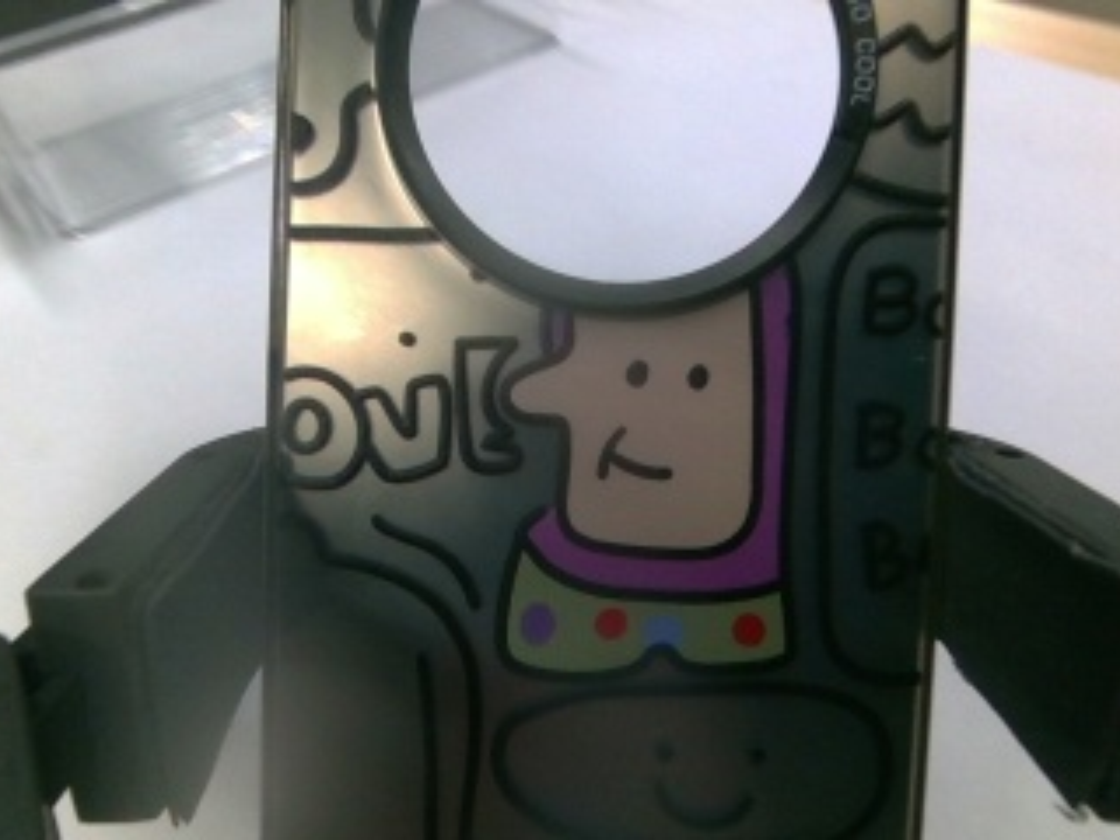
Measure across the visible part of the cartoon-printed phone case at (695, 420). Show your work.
Real size ≈ 6.6 cm
Edges: (270, 415), (939, 424)
Size in pixels = √((939 - 270)² + (424 - 415)²) = 669 px
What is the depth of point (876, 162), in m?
0.073
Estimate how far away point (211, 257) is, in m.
0.289
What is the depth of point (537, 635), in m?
0.075
